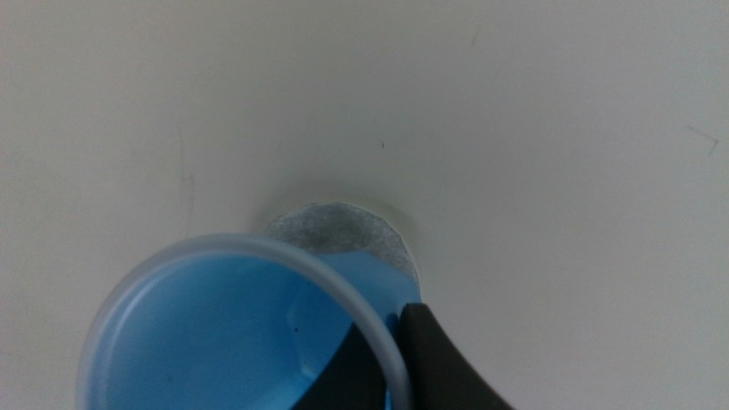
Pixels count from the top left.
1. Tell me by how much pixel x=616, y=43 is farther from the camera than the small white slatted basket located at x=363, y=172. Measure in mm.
I can't see the small white slatted basket here.
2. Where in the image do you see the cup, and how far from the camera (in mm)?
x=246, y=330, 174 mm
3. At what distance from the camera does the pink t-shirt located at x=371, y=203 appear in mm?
I can't answer that: there isn't a pink t-shirt in the photo.
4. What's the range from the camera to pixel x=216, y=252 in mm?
252 mm
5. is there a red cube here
no
